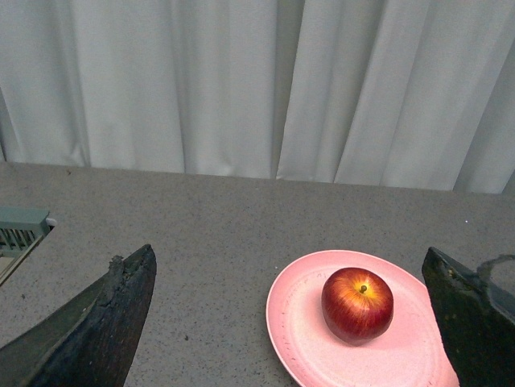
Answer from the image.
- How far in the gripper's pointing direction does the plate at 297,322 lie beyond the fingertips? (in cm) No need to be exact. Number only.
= 18
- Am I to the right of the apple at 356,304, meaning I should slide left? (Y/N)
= N
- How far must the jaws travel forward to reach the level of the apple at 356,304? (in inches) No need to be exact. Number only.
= 6
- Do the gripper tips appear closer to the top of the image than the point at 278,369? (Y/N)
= Y
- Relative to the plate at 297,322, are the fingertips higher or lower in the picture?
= higher
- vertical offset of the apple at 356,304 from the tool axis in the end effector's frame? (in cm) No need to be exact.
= 20 down
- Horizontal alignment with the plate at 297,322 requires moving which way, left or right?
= right
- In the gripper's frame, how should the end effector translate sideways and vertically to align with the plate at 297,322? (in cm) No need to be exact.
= 4 to the right and 26 down
